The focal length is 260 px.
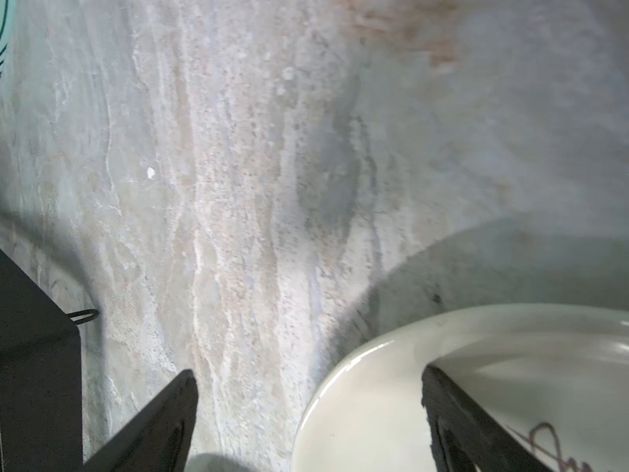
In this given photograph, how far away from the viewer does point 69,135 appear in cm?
23.9

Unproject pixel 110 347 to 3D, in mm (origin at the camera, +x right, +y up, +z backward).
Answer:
(-197, -100, -248)

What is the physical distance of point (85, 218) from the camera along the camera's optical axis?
24.2cm

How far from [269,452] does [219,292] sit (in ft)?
0.320

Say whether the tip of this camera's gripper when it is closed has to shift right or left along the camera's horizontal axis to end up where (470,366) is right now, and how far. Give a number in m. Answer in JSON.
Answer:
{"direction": "right", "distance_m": 0.057}

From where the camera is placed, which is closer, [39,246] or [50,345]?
[50,345]

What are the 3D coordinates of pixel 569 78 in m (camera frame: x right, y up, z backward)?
(0.078, 0.045, -0.084)

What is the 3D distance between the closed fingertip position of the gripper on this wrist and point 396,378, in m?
0.037

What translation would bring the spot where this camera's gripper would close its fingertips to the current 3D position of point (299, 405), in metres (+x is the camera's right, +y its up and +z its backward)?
(-0.006, -0.039, -0.053)

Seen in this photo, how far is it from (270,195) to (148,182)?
4.42 inches

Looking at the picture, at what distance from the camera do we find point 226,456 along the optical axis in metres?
0.185

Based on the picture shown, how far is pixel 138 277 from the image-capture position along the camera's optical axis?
210 mm

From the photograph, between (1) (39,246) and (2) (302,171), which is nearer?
(2) (302,171)

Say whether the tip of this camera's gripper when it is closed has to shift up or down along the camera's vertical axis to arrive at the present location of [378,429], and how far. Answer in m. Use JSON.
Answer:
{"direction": "down", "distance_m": 0.029}

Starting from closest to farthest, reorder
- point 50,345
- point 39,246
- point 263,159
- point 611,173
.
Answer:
point 611,173, point 263,159, point 50,345, point 39,246

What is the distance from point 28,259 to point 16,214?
62 mm

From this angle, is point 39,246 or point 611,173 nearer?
point 611,173

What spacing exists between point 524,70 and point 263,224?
4.73 inches

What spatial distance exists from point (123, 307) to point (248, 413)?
147 mm

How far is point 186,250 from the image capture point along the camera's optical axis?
0.179 m

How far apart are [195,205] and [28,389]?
7.86 inches

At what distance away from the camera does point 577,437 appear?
0.087 metres

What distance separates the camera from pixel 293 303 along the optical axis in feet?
0.467

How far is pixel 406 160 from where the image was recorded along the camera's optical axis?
10.8 centimetres

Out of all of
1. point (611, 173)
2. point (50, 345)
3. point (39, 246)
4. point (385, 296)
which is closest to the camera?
point (611, 173)

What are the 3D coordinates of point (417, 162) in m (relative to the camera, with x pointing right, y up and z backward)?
(0.040, 0.027, -0.106)

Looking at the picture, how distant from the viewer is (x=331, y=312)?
5.21 inches
